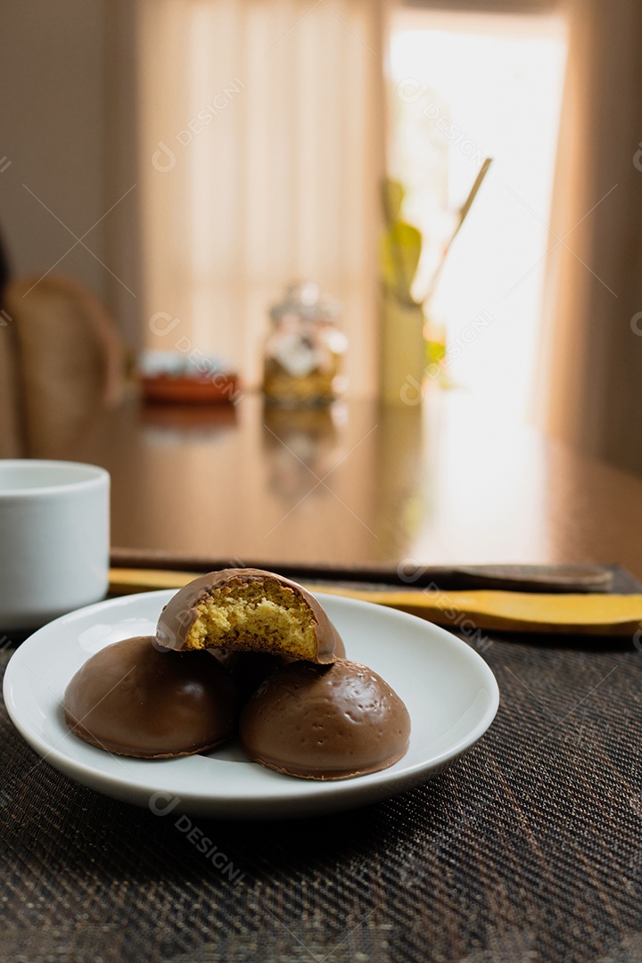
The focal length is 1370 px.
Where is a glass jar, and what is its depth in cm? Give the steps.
Location: (304, 349)
Edges: (300, 407), (308, 281)
Size in the image = √((308 − 300)² + (407 − 281)²) = 126 px
Real size ≈ 16.7 cm
Distance = focal length × real size / size in the image = 1370 × 16.7 / 126 = 181.6 cm
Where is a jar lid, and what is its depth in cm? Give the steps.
Location: (306, 303)
Edges: (273, 304), (340, 305)
Size in the image = √((340 − 273)² + (305 − 304)²) = 67 px
Real size ≈ 9.1 cm
Distance = focal length × real size / size in the image = 1370 × 9.1 / 67 = 186.1 cm
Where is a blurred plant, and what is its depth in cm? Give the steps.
Location: (408, 263)
Edges: (397, 180), (443, 384)
Size in the image = √((443 − 397)² + (384 − 180)²) = 209 px
Real size ≈ 27.2 cm
Distance = focal length × real size / size in the image = 1370 × 27.2 / 209 = 178.3 cm
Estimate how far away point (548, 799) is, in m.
0.89
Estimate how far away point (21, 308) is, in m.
2.08
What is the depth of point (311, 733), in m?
0.86
